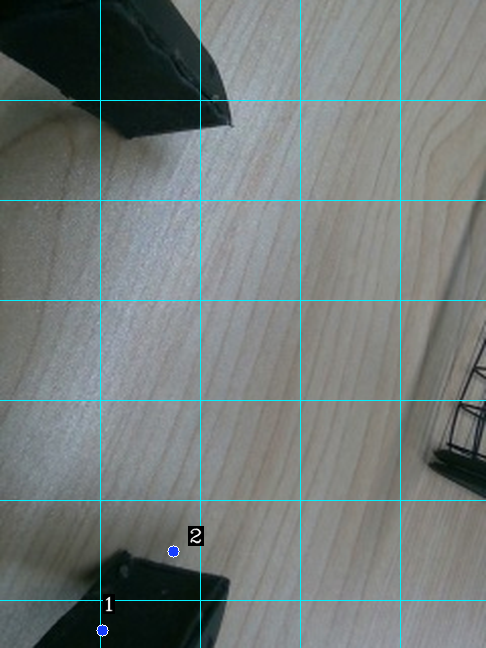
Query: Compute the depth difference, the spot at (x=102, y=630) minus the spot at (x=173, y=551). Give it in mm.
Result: -31
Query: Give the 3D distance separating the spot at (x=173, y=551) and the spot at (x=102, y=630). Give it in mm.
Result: 32
